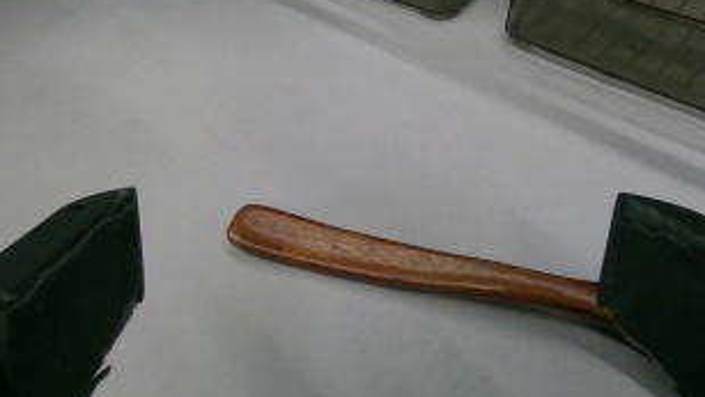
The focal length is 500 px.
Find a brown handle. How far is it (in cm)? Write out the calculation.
Position in the image: (276, 235)
Edge pixels: (417, 287), (426, 249)
Apparent span = √((426 − 417)² + (287 − 249)²) = 39 px
Real span ≈ 1.1 cm
Depth = focal length × real span / apparent span = 500 × 1.1 / 39 = 14.1 cm
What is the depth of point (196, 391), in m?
0.13
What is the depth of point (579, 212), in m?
0.15
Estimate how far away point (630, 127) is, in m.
0.17
